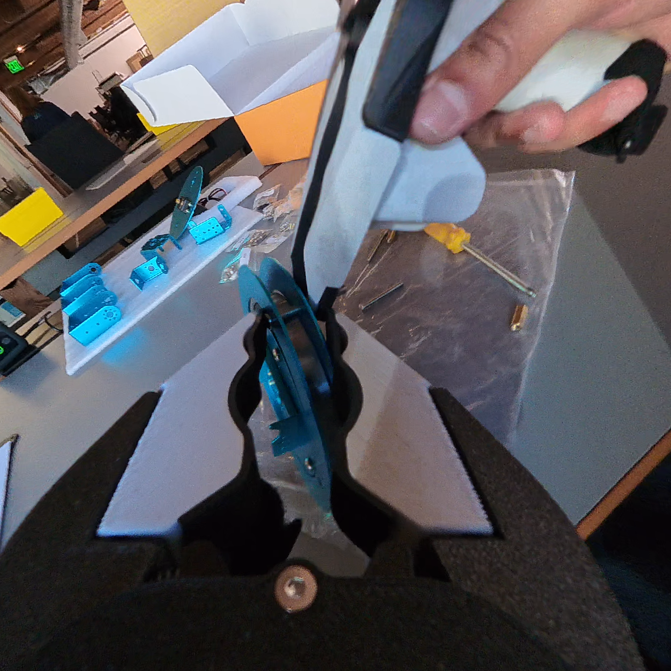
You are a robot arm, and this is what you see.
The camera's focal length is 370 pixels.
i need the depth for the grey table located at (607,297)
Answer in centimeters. 21.7 cm.
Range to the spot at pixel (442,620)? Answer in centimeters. 4.9 cm.
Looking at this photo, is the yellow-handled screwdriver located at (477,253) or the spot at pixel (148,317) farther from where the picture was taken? The spot at pixel (148,317).
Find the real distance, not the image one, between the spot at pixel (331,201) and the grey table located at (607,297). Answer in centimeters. 17.5 cm.
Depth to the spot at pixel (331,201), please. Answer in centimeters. 12.5 cm.
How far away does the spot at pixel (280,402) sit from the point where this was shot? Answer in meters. 0.154 m.
